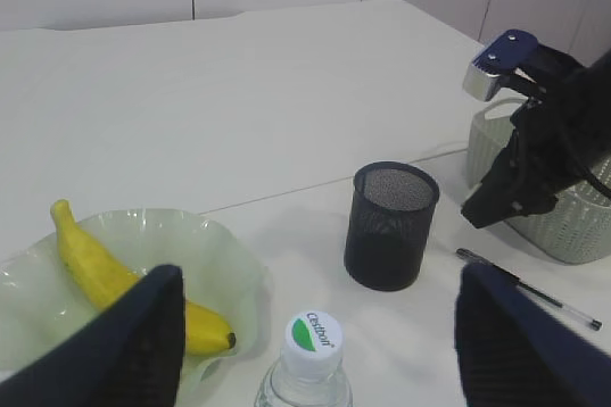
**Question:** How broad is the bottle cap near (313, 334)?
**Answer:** Around 30 millimetres.

